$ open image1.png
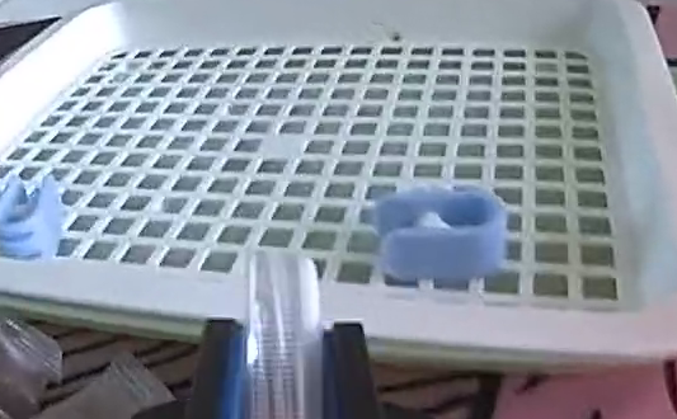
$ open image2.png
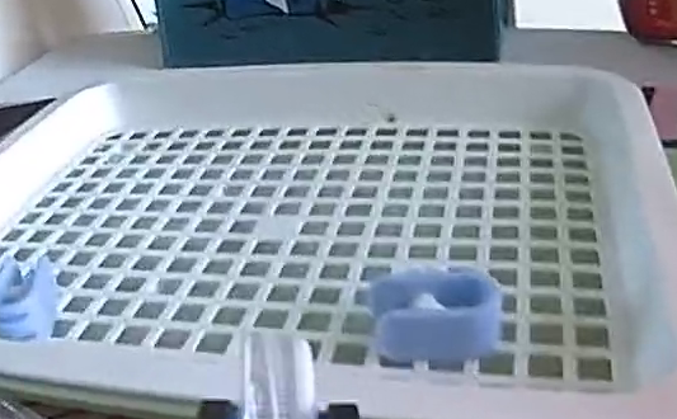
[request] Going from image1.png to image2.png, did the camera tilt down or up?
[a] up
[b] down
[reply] [a]
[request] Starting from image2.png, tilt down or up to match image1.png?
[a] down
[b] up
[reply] [a]
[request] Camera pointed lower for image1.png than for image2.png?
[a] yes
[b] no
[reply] [a]
